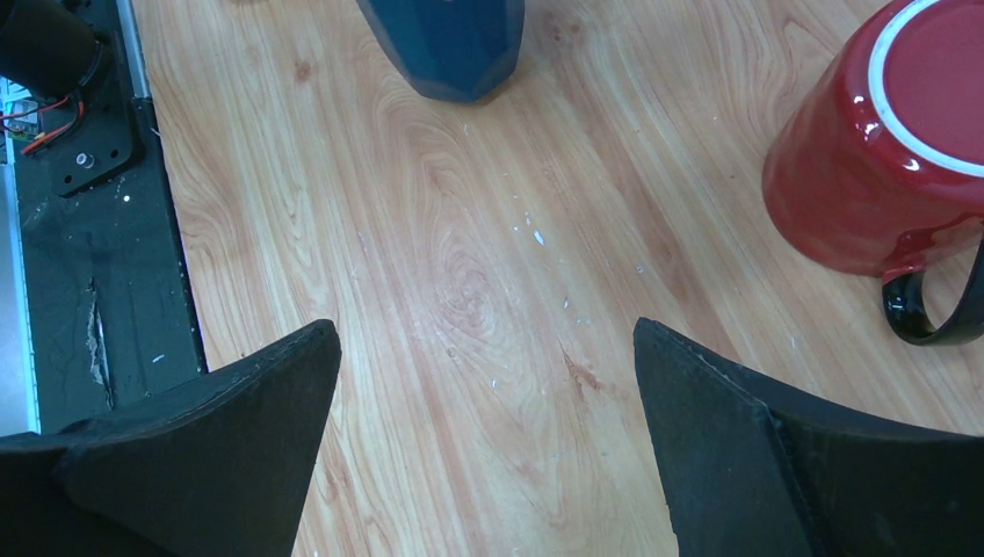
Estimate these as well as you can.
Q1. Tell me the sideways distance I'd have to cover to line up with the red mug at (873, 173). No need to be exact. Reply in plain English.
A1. Roughly 5 inches right for the red mug at (873, 173).

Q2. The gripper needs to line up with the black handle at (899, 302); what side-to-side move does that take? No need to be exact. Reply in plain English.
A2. Just about 7 inches right.

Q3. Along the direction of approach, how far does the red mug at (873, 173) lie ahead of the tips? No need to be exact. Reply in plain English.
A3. The red mug at (873, 173): 2 inches.

